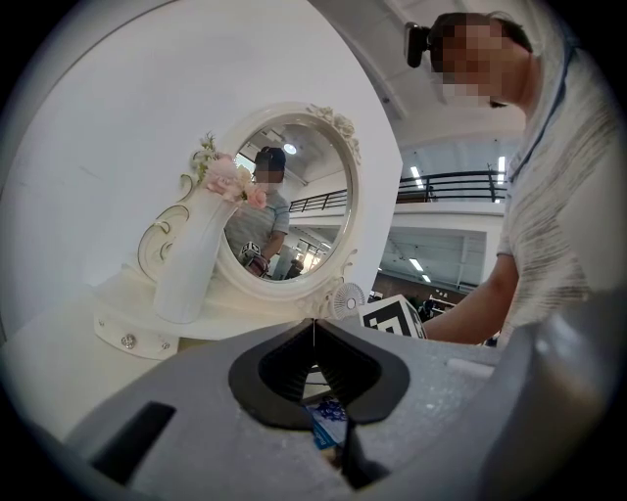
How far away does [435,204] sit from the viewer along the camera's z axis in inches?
84.49

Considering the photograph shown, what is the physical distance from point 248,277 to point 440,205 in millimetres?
3033

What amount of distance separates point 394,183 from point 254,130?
0.916m

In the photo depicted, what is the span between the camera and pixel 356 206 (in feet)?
1.910

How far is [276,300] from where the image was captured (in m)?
0.413

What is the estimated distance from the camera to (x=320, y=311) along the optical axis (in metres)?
0.497

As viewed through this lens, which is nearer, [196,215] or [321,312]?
[196,215]

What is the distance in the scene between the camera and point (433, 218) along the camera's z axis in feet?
7.108

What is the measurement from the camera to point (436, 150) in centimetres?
281.5

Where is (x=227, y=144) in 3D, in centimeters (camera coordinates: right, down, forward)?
(-20.0, -24.1, 27.7)

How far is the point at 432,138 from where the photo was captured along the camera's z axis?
101.40 inches

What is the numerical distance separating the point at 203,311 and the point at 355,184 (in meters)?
0.659

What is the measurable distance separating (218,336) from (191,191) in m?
0.303

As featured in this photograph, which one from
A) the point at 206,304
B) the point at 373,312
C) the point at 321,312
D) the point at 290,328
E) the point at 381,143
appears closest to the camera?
the point at 290,328

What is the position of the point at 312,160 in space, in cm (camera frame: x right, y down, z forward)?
(-0.5, -32.0, 50.5)

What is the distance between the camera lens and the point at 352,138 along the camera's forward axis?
0.500 meters

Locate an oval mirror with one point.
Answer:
[284,210]

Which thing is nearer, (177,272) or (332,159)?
(177,272)
